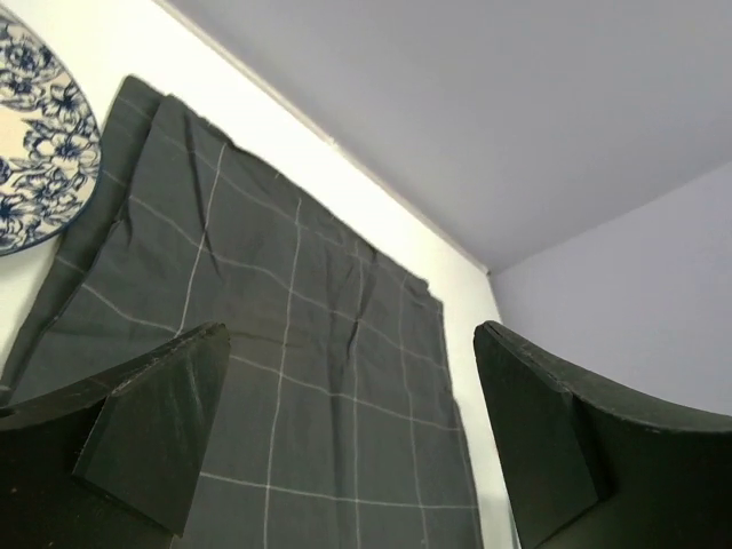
Question: From the camera's point of view, which is nearer: point x=133, y=459 or point x=200, y=166?
Answer: point x=133, y=459

Question: How far into the scene is point x=365, y=422, counting from the camera?
Answer: 43.4 centimetres

Question: Which sits closer to the camera, point x=16, y=294 or point x=540, y=61, in this frame?
Answer: point x=16, y=294

Question: Identify the one closer to the camera: point x=570, y=39 or point x=121, y=263.
Answer: point x=121, y=263

Question: Distance of point x=16, y=294 relative to point x=365, y=422?
Answer: 29.9 centimetres

Question: How distant is point x=540, y=61 from point x=133, y=459?
Answer: 69.2 centimetres

Question: Any idea how far point x=570, y=39 is from point x=200, y=166?
Answer: 51.6 centimetres

